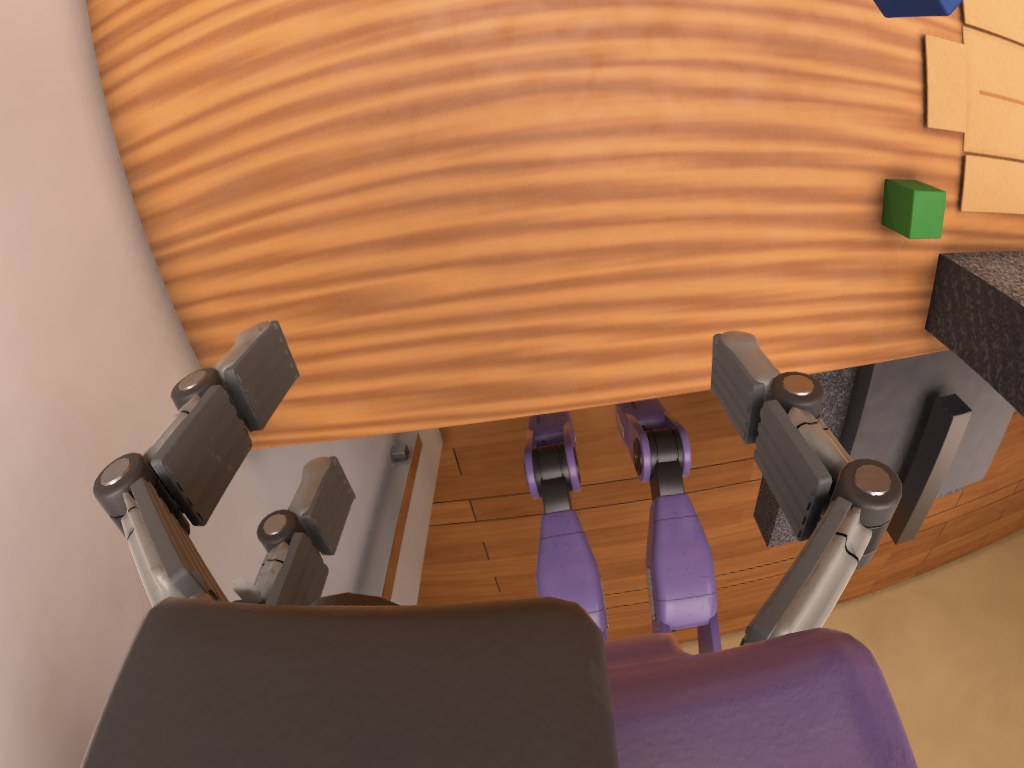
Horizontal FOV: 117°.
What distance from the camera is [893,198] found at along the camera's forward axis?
0.334 m

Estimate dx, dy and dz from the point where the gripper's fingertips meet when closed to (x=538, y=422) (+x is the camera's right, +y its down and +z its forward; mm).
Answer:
(55, 76, 855)

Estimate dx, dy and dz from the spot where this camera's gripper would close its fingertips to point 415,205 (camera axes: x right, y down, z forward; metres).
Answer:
(-0.074, -0.141, 0.216)

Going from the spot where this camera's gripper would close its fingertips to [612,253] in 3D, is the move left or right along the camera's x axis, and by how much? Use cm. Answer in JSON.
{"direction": "right", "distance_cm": 8.3}

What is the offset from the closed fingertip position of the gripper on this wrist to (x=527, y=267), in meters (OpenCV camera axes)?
(0.014, -0.096, 0.245)

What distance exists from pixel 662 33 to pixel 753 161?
4.94 inches

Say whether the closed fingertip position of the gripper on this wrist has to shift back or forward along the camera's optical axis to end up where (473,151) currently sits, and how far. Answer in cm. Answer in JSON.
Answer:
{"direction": "forward", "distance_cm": 19.4}

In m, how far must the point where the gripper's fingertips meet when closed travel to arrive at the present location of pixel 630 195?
0.275

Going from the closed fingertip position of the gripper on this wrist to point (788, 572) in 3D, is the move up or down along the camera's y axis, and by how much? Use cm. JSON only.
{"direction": "down", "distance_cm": 3.1}

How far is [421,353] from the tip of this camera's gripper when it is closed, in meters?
0.300

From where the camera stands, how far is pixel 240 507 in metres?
0.481

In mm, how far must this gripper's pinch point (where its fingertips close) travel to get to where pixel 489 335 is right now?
283

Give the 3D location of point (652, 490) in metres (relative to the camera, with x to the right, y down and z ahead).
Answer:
(0.251, 0.190, 0.856)

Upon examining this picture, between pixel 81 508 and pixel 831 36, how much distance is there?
0.692 meters

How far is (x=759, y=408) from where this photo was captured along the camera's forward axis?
0.121m

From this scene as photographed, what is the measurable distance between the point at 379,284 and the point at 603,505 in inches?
53.61

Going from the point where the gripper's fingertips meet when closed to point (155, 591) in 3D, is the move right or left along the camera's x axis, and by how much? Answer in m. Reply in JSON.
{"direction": "left", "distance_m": 0.056}

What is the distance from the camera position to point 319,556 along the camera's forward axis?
0.143 m

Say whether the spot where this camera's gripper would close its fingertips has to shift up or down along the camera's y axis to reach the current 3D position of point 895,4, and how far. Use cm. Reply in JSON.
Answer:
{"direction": "up", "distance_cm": 16.5}

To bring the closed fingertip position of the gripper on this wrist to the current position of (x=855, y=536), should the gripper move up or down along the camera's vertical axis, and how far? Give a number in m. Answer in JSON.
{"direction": "down", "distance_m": 0.028}
